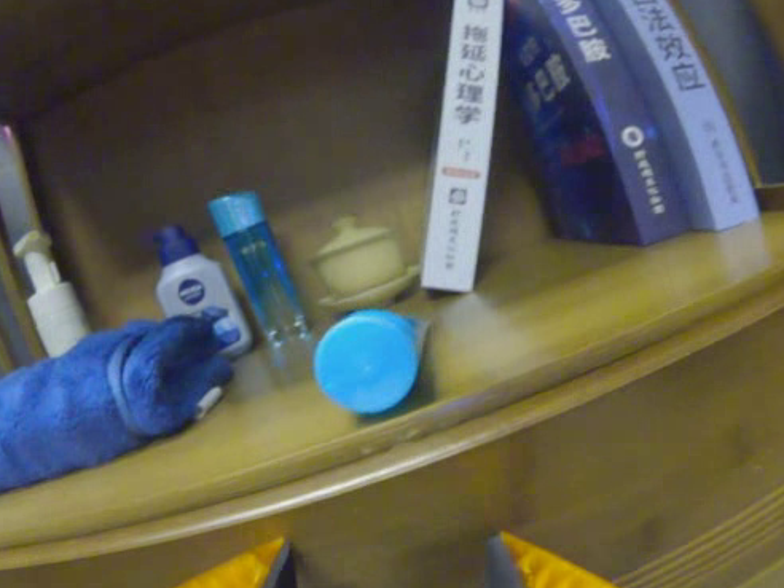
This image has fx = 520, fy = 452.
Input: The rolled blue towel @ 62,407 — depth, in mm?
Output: 197
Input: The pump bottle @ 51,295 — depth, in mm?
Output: 371
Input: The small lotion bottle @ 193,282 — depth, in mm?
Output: 408
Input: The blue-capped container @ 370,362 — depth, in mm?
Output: 144
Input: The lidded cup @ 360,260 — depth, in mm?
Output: 376
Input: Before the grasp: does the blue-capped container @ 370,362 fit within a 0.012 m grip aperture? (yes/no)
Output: No.
